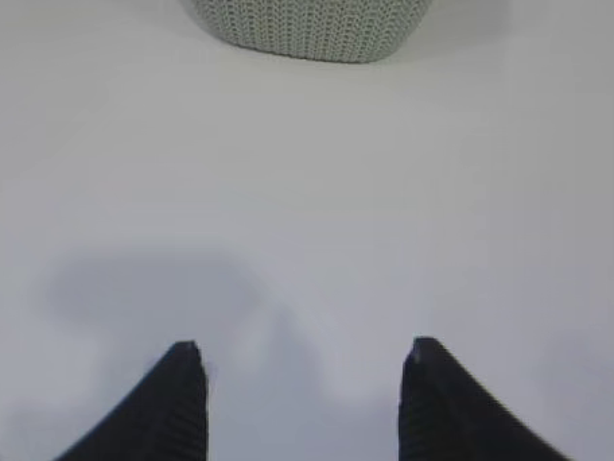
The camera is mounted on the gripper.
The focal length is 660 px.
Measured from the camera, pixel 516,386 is 300 mm away.
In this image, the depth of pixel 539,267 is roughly 329 mm.
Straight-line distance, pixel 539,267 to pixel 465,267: 37 mm.
